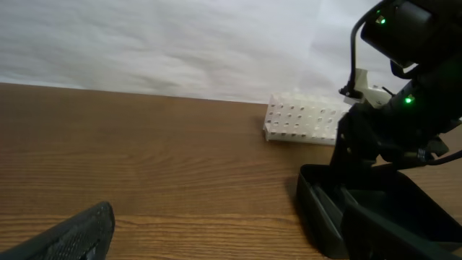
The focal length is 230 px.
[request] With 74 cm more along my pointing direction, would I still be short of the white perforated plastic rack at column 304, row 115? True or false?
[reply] False.
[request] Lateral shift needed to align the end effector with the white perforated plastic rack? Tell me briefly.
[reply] Probably 14.8 cm to the right.
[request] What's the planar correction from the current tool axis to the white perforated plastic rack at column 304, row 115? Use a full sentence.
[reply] It's 14.8 cm to the right and 11.0 cm down in the gripper's frame.
